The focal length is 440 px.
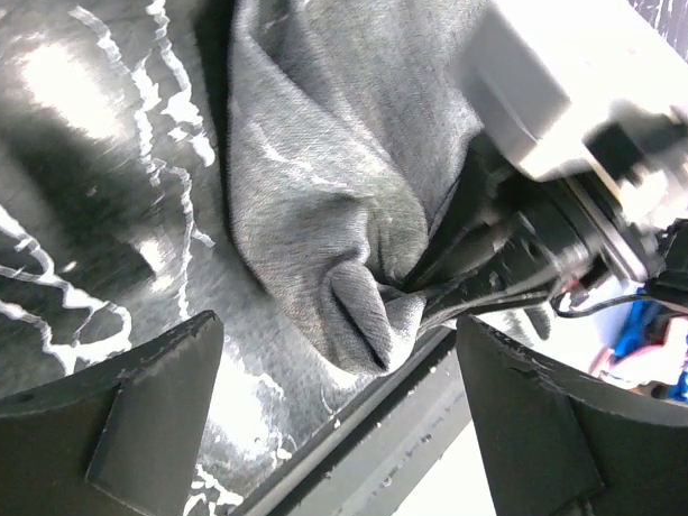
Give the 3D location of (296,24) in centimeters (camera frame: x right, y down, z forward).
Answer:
(-1.8, -8.9, 16.7)

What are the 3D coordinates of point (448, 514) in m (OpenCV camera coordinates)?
(0.115, 0.282, 0.470)

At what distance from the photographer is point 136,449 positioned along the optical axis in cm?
8.4

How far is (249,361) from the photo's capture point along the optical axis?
20.6 cm

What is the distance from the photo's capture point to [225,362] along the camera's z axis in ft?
0.643

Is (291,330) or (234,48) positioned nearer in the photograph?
(234,48)

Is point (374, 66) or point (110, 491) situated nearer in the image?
point (110, 491)

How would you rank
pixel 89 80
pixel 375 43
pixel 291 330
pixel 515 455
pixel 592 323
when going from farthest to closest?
pixel 592 323
pixel 291 330
pixel 375 43
pixel 89 80
pixel 515 455

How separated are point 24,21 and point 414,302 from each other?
17.7 cm

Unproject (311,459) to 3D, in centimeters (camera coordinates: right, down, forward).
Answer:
(-2.0, 12.5, 26.8)

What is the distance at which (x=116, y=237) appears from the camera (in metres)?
0.147

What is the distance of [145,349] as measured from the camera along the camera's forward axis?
0.340ft

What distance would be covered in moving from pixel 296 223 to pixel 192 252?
4.2 cm

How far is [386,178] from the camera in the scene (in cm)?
18.5

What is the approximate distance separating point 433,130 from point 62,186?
18.5 cm

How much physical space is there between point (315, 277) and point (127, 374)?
99 millimetres

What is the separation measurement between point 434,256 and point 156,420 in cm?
14.9

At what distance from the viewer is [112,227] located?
14.5 centimetres

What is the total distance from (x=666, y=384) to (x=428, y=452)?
0.724m

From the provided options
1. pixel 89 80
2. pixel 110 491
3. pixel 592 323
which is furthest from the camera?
pixel 592 323

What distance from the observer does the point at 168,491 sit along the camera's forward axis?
0.101 metres

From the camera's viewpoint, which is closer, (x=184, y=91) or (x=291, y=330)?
(x=184, y=91)

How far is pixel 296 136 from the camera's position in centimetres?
16.2
